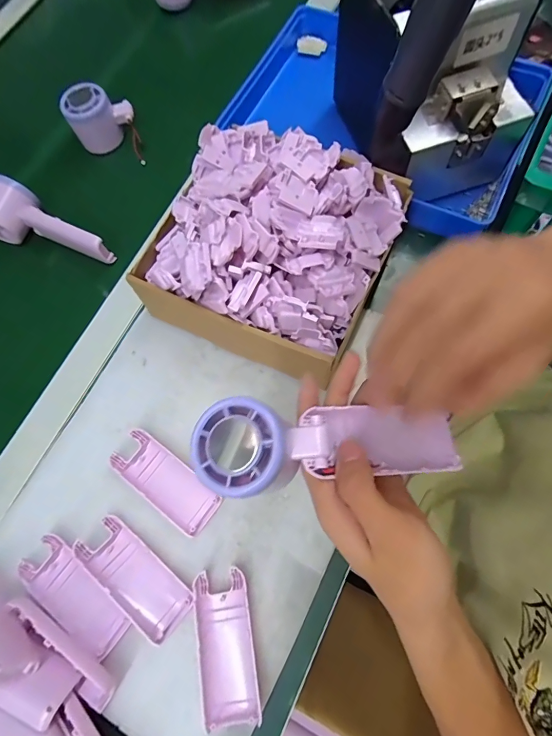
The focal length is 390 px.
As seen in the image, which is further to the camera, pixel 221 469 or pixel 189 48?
pixel 189 48

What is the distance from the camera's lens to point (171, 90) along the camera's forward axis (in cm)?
68.4

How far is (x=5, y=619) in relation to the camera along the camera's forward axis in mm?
301

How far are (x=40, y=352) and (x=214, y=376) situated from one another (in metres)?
0.575

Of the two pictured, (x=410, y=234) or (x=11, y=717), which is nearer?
(x=11, y=717)

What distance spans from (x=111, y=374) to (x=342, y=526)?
282 mm

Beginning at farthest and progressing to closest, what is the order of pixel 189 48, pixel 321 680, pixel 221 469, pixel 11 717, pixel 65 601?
1. pixel 189 48
2. pixel 321 680
3. pixel 65 601
4. pixel 11 717
5. pixel 221 469

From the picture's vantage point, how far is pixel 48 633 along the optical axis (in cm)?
30.0

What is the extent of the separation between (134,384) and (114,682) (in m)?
0.240

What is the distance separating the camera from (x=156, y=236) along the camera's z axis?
36.0cm

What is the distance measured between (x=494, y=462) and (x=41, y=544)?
0.427 meters

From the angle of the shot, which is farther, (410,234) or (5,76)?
(5,76)

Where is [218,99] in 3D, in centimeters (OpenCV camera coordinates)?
(-10.5, -48.8, 71.7)

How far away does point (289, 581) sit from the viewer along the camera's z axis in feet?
1.087

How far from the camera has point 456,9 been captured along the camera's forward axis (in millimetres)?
233

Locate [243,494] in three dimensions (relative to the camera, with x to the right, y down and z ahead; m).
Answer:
(-0.018, 0.069, 0.215)

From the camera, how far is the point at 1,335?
2.494ft

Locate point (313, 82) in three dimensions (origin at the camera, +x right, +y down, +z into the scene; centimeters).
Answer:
(5.0, -38.3, 53.0)

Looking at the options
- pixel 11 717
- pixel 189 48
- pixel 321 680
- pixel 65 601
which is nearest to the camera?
pixel 11 717

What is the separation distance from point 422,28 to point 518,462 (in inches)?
13.28

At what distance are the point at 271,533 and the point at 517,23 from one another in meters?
0.482

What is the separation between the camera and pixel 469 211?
0.426 meters

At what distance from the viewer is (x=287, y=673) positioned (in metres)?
0.311
